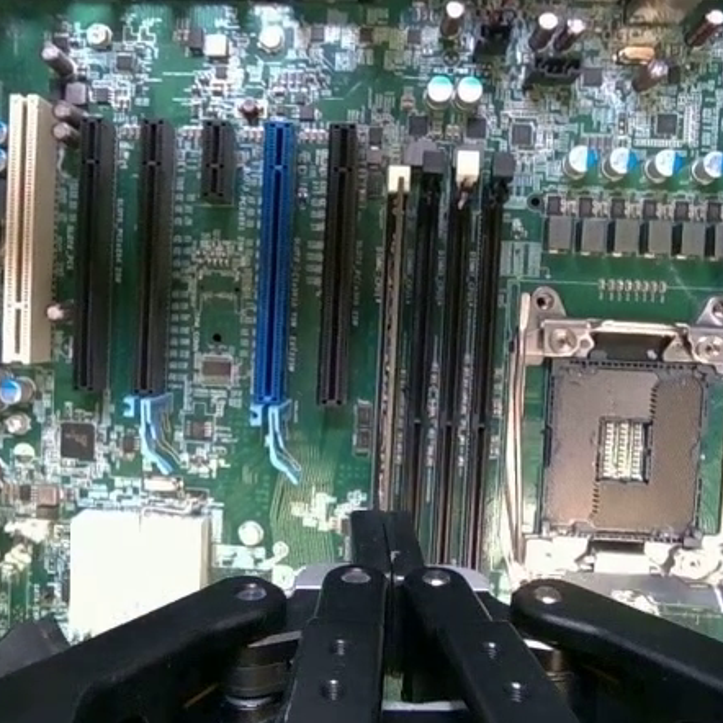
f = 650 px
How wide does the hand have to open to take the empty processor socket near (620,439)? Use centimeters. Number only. 4.8
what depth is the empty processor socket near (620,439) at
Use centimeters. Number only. 20.9
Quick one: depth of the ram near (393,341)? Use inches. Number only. 8.3
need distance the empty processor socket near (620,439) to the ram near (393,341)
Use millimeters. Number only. 81
